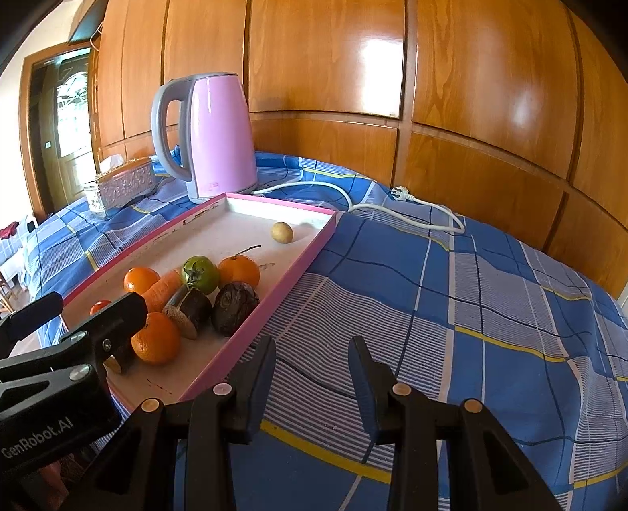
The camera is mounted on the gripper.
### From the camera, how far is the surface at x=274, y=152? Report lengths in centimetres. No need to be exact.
57

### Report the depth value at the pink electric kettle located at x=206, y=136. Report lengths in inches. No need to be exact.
14

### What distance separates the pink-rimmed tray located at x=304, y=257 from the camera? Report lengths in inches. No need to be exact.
9

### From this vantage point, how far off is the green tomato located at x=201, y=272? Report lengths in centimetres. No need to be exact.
17

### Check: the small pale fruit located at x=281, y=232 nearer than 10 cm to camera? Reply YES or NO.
NO

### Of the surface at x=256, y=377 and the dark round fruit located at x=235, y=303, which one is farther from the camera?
dark round fruit located at x=235, y=303

